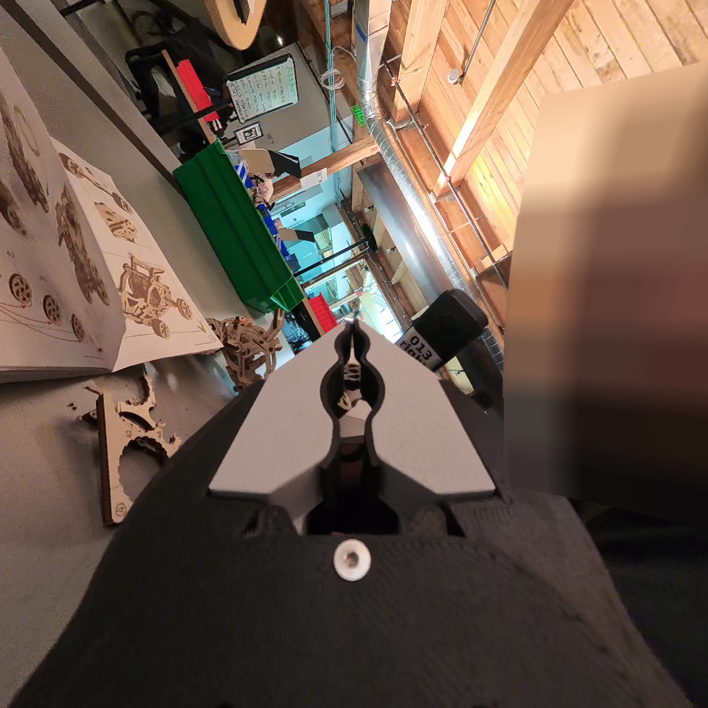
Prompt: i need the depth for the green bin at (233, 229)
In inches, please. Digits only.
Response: 20.9

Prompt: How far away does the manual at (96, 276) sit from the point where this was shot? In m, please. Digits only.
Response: 0.119

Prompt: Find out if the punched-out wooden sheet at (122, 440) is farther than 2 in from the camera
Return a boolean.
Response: True

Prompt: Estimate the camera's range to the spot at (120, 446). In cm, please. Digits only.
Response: 13.1

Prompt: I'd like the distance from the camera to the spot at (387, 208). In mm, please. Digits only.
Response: 4613

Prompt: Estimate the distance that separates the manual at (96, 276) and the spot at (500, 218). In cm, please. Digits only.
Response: 456.5

